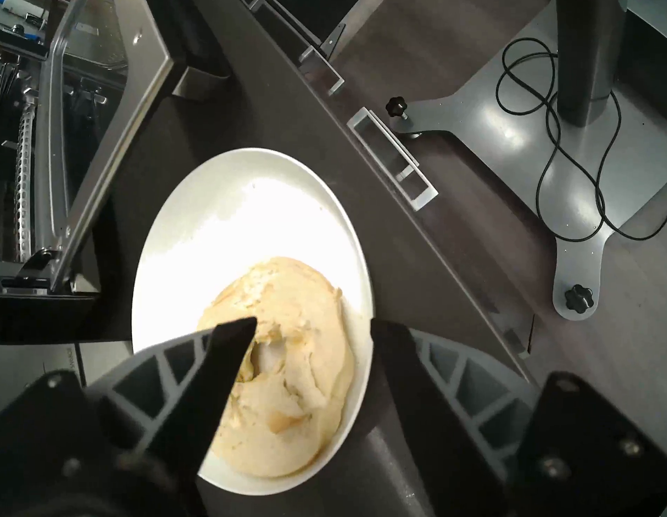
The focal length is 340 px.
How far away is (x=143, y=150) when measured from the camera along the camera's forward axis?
0.286 metres

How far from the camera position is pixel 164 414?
0.229 ft

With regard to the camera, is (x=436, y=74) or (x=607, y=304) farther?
(x=436, y=74)

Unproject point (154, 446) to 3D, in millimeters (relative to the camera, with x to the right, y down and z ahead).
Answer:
(-35, 37, 62)

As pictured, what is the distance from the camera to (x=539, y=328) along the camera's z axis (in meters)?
0.805

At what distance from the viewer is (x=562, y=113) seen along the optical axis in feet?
2.448

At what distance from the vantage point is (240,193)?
197 millimetres

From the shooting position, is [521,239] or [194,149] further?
[521,239]

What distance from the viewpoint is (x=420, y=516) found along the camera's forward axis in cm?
13.5

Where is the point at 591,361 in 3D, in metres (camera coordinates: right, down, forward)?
(0.599, 0.242, 0.740)

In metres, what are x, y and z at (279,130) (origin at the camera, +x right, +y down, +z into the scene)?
(-0.032, -0.077, 0.198)

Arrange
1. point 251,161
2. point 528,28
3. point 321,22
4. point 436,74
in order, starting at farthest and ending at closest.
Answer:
point 321,22 > point 436,74 > point 528,28 > point 251,161

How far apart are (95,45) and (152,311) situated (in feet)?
1.286

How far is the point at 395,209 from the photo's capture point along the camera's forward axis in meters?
0.156

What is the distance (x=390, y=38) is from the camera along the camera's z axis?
1.122 m

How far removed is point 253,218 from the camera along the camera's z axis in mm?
194

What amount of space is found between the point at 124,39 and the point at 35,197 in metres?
0.162

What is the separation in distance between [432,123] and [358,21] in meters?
0.615

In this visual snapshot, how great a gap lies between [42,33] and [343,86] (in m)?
1.101

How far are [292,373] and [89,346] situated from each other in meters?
0.149

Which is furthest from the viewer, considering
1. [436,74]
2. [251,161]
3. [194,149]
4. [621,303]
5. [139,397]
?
[436,74]

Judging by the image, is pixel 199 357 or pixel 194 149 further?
pixel 194 149

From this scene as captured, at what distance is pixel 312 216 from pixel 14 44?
0.479 m
